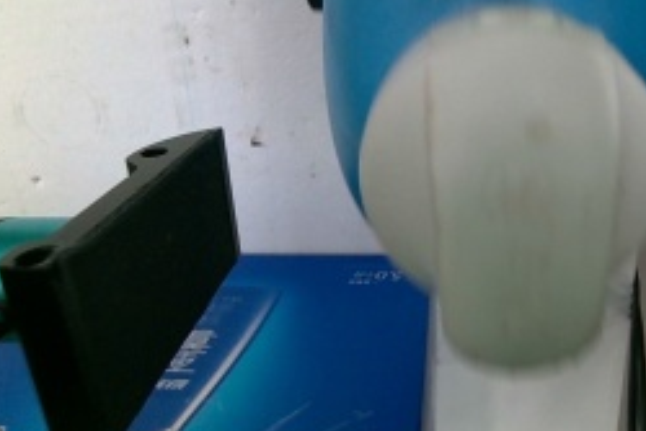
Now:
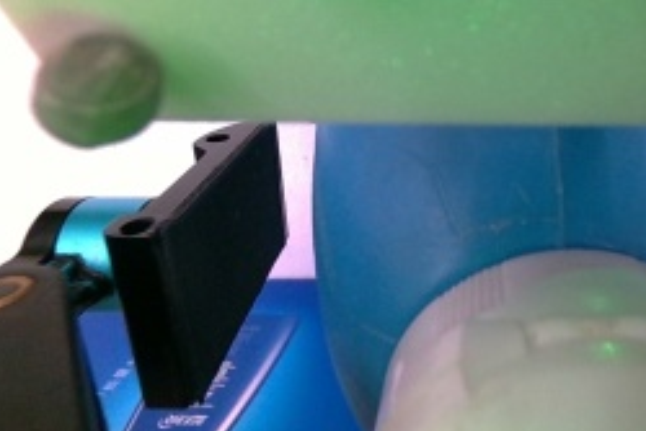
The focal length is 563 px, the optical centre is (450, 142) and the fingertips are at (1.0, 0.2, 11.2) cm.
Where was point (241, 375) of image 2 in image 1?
[224, 342]
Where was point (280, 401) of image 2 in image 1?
[263, 365]
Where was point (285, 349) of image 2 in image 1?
[268, 316]
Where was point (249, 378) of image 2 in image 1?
[232, 343]
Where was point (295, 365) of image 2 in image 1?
[278, 331]
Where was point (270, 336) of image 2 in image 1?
[252, 306]
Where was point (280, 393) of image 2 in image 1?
[263, 358]
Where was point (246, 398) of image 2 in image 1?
[230, 362]
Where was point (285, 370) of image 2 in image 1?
[269, 334]
